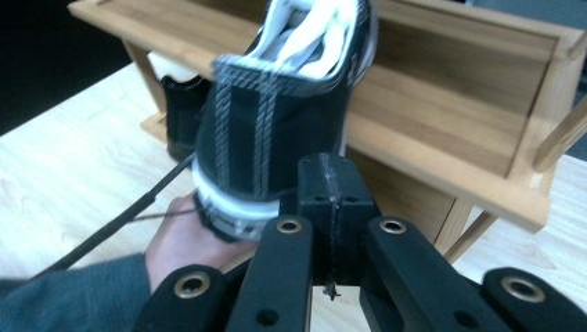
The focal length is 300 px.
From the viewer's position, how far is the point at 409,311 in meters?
0.054

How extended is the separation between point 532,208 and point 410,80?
12.2 cm

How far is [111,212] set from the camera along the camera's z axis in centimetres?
38.3

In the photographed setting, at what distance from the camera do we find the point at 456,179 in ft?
0.550

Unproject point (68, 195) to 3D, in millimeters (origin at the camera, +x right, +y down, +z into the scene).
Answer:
(-301, 41, 401)

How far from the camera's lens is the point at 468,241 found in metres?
0.242

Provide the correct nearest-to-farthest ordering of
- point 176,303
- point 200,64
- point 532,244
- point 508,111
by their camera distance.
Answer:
1. point 176,303
2. point 508,111
3. point 200,64
4. point 532,244

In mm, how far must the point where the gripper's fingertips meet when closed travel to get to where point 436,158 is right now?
100

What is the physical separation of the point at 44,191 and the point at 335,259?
477 mm

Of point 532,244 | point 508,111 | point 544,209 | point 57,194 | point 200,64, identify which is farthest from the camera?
point 57,194

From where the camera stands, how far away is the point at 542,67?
237mm

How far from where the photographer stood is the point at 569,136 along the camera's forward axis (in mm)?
148

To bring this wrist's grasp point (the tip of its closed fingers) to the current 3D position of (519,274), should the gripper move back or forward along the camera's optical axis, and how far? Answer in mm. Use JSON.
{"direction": "back", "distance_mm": 55}

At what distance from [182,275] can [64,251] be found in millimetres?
391

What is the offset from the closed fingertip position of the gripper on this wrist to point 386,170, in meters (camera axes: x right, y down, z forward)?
(0.117, 0.000, 0.290)

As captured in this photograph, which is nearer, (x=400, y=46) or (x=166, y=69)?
(x=400, y=46)

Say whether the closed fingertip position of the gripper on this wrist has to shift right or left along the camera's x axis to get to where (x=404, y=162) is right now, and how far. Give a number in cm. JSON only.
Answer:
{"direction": "right", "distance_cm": 5.8}

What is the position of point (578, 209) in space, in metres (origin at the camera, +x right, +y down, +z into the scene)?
(0.346, 0.053, 0.363)

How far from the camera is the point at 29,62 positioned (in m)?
0.513

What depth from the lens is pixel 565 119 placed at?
0.521 feet

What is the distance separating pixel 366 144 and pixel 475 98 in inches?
3.80

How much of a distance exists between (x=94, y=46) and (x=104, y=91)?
0.109 metres

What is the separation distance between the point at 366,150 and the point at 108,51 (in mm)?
614

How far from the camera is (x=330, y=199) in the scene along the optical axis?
0.081 meters

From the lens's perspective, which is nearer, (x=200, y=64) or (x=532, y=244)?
(x=200, y=64)

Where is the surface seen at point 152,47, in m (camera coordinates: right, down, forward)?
(-0.129, -0.109, 0.275)

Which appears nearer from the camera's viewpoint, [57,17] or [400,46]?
[400,46]
